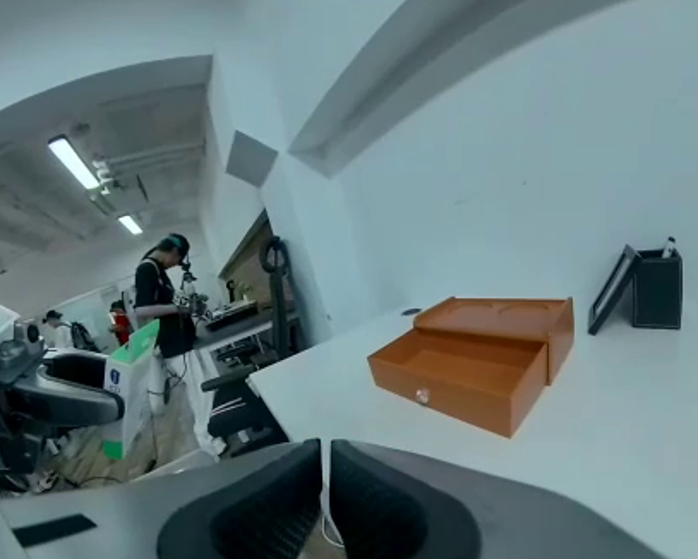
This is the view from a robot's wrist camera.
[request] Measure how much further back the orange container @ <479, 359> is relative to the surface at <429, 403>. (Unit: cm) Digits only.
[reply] 6.7
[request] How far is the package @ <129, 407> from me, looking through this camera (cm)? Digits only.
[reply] 15.4
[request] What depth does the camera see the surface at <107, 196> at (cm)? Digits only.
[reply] 293.7
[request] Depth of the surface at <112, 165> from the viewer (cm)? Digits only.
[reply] 243.6
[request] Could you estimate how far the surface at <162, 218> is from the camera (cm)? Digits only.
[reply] 461.7
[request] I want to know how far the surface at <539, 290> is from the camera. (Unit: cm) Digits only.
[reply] 60.4
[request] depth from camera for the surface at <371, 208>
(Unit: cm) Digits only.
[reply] 108.2
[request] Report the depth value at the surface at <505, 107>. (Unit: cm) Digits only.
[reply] 55.4
